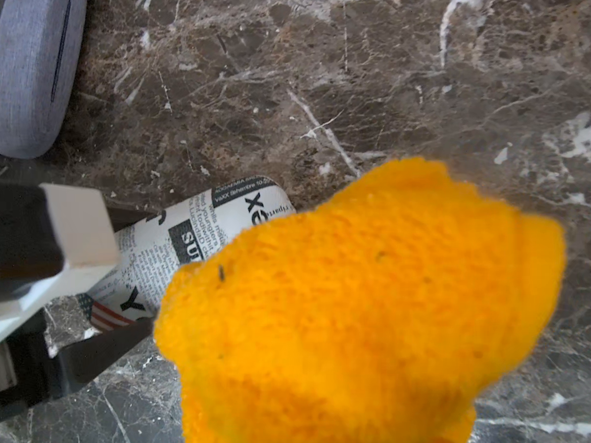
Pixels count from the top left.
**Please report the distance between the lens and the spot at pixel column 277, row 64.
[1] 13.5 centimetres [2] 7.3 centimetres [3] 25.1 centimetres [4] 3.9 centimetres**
3

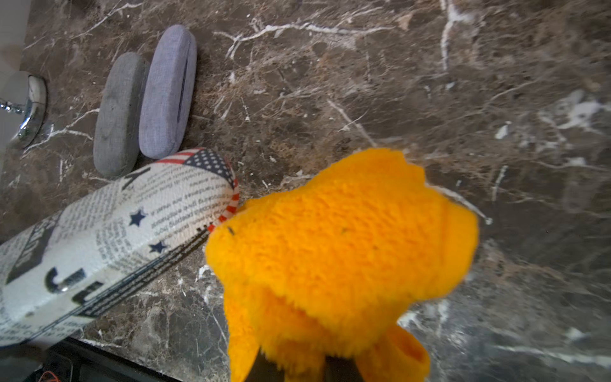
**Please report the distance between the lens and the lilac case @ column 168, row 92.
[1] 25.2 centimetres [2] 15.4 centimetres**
1

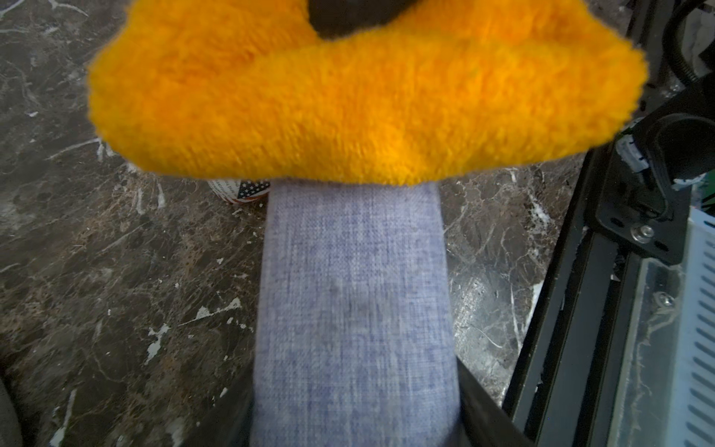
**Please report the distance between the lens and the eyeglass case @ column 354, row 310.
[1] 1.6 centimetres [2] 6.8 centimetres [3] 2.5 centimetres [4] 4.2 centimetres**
2

